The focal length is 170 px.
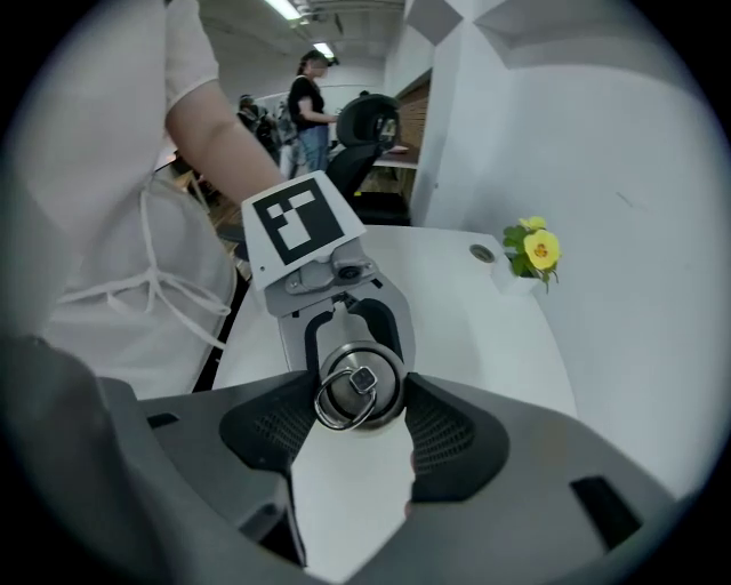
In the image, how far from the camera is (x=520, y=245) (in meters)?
0.225

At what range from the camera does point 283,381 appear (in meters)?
0.073

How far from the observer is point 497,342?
0.795 ft

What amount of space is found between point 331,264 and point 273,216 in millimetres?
57

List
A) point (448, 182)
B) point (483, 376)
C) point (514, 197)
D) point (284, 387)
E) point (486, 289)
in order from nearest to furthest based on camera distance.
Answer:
point (284, 387) → point (483, 376) → point (486, 289) → point (514, 197) → point (448, 182)

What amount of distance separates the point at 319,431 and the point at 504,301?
0.384 metres

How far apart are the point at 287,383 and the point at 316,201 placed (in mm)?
123

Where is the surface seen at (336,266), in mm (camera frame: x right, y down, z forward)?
(-23, -18, 129)

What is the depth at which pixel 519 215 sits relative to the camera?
432 millimetres

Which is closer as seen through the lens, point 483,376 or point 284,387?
point 284,387

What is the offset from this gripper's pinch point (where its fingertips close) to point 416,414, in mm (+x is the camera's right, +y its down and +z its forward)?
(33, 11, -30)

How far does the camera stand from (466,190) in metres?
0.662

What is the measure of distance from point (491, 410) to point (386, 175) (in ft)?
10.221

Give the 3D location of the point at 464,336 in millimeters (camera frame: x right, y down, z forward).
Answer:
(156, 75, 251)

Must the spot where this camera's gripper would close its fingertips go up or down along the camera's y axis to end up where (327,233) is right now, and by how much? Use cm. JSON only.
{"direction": "up", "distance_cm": 9.6}

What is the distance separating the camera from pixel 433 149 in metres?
0.653

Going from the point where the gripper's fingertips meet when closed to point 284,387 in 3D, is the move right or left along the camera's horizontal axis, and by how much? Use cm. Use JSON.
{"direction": "left", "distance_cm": 2.9}

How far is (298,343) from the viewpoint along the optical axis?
135 millimetres

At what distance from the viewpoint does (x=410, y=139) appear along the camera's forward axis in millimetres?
1613

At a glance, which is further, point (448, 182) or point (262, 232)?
point (448, 182)

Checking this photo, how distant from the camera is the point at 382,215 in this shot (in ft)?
3.245

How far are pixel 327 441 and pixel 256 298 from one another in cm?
25.8

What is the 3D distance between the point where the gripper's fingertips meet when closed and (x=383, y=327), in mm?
74

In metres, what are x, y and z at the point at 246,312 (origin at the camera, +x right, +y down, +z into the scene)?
(-0.214, 0.040, 0.269)

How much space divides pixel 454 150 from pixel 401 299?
29.93 inches

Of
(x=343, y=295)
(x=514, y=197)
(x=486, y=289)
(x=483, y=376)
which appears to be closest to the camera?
(x=343, y=295)

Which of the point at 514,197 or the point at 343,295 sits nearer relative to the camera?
the point at 343,295
